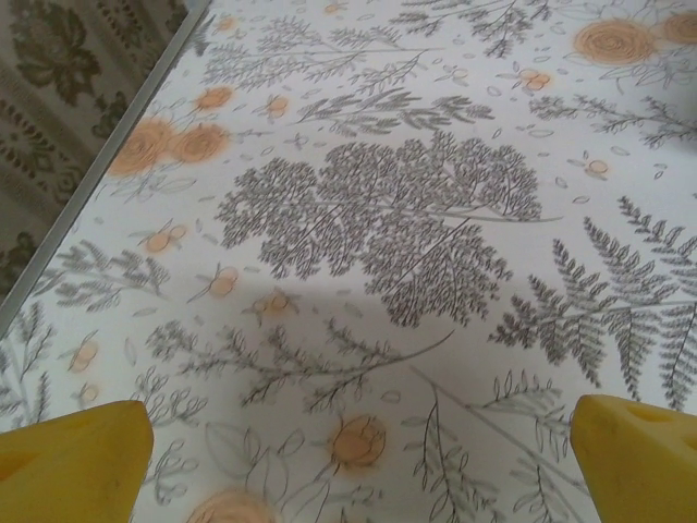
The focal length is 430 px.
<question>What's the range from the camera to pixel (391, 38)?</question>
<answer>Pixel (391, 38) sits about 0.268 metres away.</answer>
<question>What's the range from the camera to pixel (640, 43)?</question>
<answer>Pixel (640, 43) sits about 0.231 metres away.</answer>
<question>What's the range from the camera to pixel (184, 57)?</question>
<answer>Pixel (184, 57) sits about 0.295 metres away.</answer>
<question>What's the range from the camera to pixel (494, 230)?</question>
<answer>Pixel (494, 230) sits about 0.188 metres away.</answer>
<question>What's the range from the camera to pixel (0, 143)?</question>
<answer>Pixel (0, 143) sits about 0.268 metres away.</answer>
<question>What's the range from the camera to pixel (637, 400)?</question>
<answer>Pixel (637, 400) sits about 0.146 metres away.</answer>
